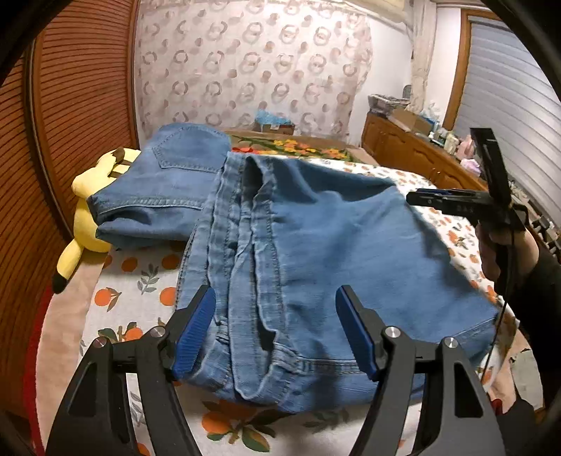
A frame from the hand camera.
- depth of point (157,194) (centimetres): 19.2
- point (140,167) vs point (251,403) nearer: point (251,403)
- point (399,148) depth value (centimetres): 151.3
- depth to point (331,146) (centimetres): 134.7
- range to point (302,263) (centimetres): 15.2
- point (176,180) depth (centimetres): 21.7
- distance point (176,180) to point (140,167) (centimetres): 7.9
